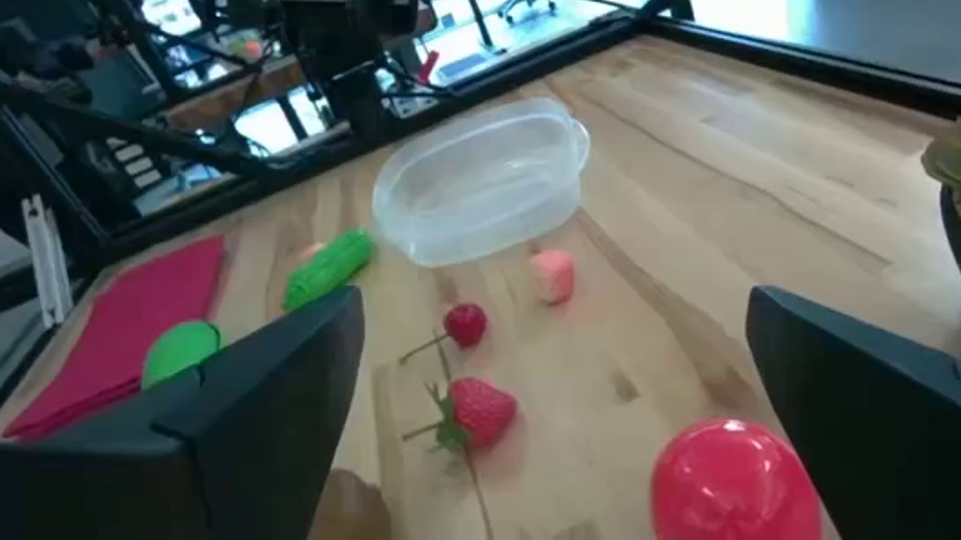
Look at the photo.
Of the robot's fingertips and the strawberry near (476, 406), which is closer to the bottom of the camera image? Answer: The strawberry near (476, 406)
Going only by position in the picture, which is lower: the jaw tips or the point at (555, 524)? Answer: The point at (555, 524)
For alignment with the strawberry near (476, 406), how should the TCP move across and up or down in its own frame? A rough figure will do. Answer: Left: 3 cm and down: 13 cm
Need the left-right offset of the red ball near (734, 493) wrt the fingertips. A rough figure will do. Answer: Right: 6 cm
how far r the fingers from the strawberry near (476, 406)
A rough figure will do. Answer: 18 cm
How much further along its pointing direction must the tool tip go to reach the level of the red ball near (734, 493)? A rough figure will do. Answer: 4 cm
